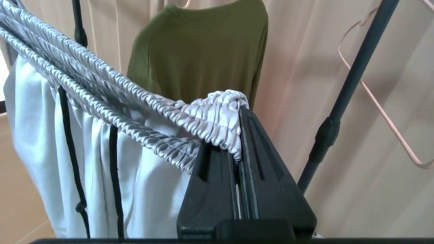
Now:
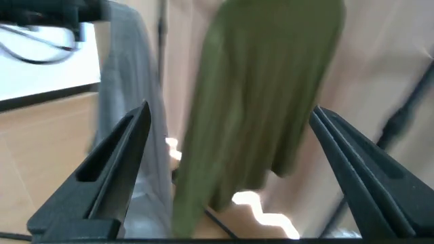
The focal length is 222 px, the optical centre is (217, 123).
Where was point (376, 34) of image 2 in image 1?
[302, 39]
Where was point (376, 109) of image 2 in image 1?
[309, 108]
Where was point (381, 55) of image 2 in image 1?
[308, 59]
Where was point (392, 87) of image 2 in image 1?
[320, 88]
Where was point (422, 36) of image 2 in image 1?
[339, 42]
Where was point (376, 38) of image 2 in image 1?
[301, 44]
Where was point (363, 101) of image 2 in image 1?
[297, 102]
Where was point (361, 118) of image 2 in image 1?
[298, 118]
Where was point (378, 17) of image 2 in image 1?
[301, 24]
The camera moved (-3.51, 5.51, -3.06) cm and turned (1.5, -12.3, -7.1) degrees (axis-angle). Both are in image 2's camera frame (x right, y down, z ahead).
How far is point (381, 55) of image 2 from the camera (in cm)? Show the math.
In image 1: (308, 59)
Lens distortion: small
With the camera's turn undone = (308, 59) rotated by (-1.5, 12.3, 7.1) degrees = (377, 74)
Parallax in y = 74 - 55 = 19 px
Pixels from centre = 74 - 123 = -49 px
Depth = (focal length * move down - pixels from centre * move ahead) / parallax = (222 * 5.51 - (-49) * (-3.06)) / 19 = (1223.22 - 149.94) / 19 = 1073.28 / 19 = 56.5 cm
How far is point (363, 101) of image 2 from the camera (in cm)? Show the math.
In image 1: (297, 102)
Lens distortion: small
With the camera's turn undone = (297, 102) rotated by (-1.5, 12.3, 7.1) degrees = (358, 120)
Parallax in y = 120 - 101 = 19 px
Pixels from centre = 120 - 123 = -3 px
Depth = (focal length * move down - pixels from centre * move ahead) / parallax = (222 * 5.51 - (-3) * (-3.06)) / 19 = (1223.22 - 9.18) / 19 = 1214.04 / 19 = 63.9 cm
